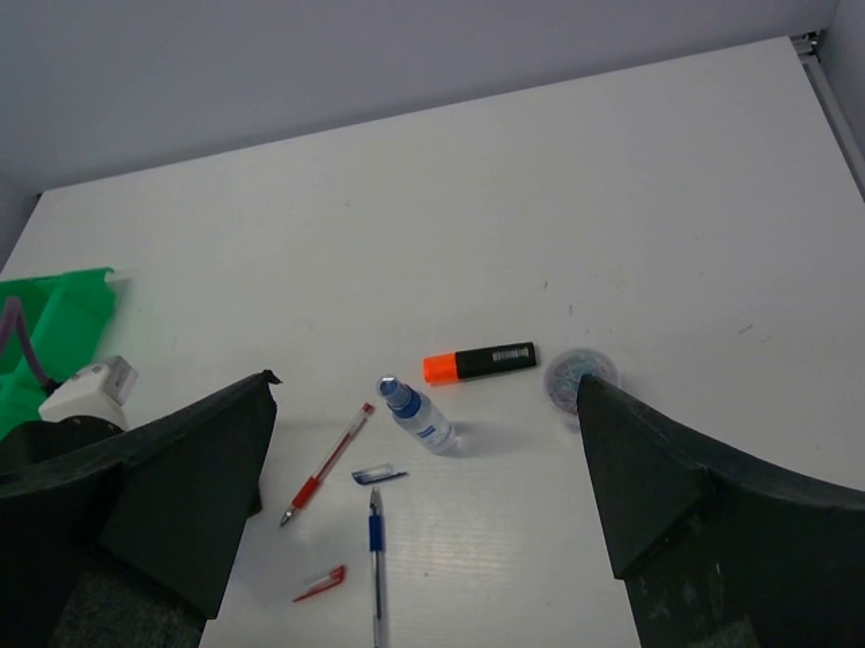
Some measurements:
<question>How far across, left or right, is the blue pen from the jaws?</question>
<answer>Left by 0.052 m</answer>
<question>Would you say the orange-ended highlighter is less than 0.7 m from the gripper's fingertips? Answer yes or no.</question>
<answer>Yes</answer>
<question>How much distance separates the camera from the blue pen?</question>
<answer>About 0.450 m</answer>
